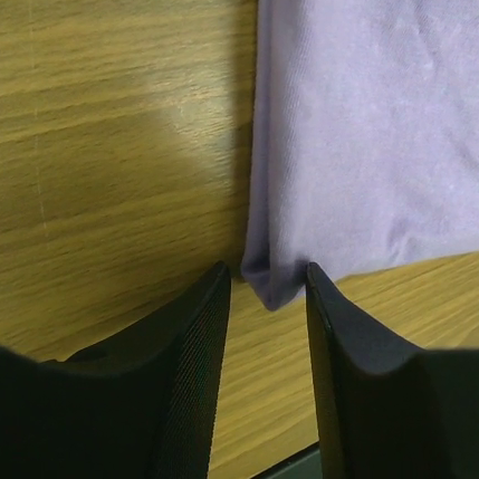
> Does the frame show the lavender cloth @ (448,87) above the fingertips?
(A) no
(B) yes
B
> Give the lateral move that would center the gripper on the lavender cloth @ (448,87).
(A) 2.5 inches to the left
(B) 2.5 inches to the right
B
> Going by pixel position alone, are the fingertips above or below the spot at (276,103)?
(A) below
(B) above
A
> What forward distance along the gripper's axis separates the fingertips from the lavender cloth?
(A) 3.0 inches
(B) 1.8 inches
B
